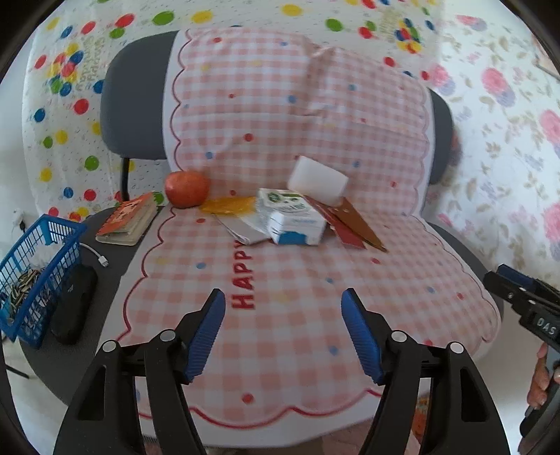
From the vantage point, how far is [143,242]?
0.860 feet

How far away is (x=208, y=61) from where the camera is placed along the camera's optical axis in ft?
0.86

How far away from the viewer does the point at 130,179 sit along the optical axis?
462 mm

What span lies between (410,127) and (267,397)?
53.5cm

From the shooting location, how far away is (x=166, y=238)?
0.28 meters

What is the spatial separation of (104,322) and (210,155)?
31.2cm

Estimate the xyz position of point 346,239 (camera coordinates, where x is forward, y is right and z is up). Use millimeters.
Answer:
(316, 97, -2)

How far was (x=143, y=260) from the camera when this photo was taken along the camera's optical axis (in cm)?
23.3

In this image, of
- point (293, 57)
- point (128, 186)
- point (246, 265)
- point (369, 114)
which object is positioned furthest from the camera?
point (128, 186)

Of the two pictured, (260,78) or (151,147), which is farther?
(151,147)

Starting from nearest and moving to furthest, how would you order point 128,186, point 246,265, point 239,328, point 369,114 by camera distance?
point 239,328 < point 246,265 < point 369,114 < point 128,186

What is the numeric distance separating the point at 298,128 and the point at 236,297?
294 millimetres

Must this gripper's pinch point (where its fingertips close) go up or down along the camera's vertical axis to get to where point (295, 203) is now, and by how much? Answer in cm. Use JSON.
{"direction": "up", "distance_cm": 8.8}

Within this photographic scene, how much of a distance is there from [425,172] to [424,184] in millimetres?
31

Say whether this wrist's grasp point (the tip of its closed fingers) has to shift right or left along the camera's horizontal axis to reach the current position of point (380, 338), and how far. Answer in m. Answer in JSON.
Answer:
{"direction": "right", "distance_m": 0.037}

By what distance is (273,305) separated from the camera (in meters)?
0.21

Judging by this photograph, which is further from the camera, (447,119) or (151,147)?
(447,119)

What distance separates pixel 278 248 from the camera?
0.910 feet

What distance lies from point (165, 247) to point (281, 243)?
15.7 cm

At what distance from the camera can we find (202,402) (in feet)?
0.41

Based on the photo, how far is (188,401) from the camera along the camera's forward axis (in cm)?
12.1

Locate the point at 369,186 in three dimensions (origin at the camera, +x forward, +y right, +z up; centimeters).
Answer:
(43.9, 19.3, 11.6)

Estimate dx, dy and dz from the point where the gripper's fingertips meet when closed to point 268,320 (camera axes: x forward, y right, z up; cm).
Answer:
(6.2, -1.3, -4.2)

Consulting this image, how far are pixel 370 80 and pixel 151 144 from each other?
0.45m

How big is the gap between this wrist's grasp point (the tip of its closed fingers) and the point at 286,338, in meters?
0.07

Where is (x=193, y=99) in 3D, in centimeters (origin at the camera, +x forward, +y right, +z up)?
(28.9, -15.1, 23.6)

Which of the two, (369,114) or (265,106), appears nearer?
(265,106)
